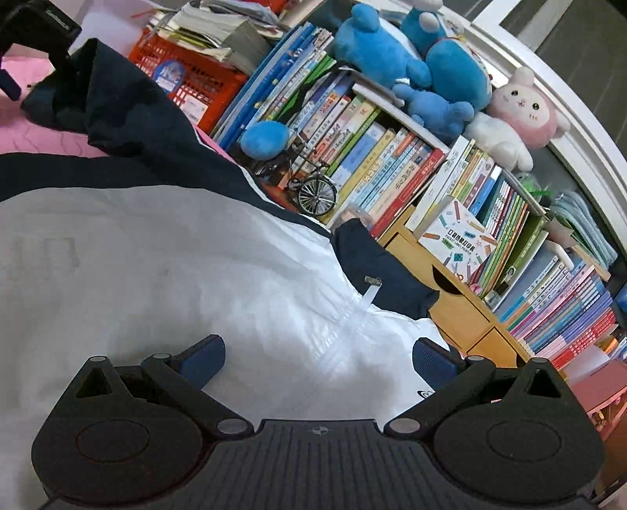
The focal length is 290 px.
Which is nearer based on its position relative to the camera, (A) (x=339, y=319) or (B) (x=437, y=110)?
(A) (x=339, y=319)

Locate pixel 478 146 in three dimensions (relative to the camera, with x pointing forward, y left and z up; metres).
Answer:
(0.441, -0.286, 0.224)

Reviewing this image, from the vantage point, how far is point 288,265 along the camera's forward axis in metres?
0.27

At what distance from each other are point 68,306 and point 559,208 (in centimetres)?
70.5

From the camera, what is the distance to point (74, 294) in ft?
0.31

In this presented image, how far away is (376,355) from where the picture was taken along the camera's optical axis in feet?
0.81

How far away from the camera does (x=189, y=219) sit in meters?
0.21

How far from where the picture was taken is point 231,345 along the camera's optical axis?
148mm

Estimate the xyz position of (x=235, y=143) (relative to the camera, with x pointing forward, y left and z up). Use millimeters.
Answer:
(460, 145, 219)

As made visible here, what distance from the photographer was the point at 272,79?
1.393 feet

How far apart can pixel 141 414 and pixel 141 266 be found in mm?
109

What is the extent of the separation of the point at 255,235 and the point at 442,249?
304 millimetres

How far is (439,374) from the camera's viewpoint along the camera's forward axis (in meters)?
0.10

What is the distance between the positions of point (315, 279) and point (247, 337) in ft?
0.43

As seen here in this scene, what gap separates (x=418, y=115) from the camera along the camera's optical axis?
42.8 centimetres

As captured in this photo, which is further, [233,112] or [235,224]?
[233,112]

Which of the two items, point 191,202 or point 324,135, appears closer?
point 191,202

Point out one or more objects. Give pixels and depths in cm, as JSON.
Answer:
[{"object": "raised navy sleeve", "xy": [117, 102], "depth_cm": 20.7}, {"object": "toy bicycle", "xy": [313, 188], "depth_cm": 48.1}]
